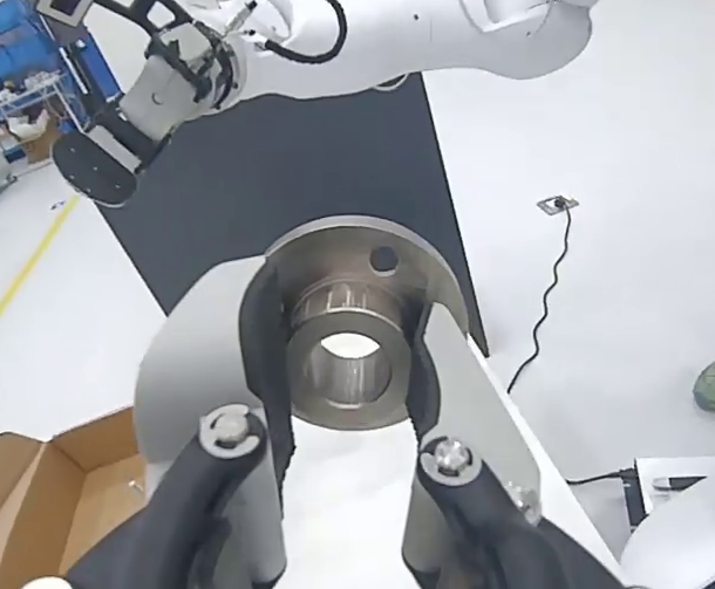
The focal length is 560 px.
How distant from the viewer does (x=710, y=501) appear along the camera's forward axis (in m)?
0.74

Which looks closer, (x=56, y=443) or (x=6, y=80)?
(x=56, y=443)

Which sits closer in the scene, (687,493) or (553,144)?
(687,493)

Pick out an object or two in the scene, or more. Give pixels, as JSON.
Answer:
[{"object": "metal flanged hub", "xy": [345, 260]}]

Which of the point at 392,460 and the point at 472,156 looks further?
the point at 472,156

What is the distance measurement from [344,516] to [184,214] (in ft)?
2.92

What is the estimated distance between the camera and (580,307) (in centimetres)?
167.3

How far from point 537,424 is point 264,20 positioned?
1.18 meters

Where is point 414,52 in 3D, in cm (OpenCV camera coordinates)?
(5.6, -23.8, 56.2)

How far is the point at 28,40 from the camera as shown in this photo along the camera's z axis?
17.611 feet

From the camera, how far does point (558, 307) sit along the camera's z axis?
5.584 feet

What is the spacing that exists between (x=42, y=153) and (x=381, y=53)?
6538 mm

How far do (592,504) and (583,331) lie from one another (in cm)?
54.2

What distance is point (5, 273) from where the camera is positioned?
3585 mm

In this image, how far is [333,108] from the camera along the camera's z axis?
3.811ft

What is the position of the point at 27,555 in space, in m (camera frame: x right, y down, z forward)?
(-0.325, 0.257, 0.520)

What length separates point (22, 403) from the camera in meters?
2.22

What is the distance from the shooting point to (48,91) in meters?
5.67
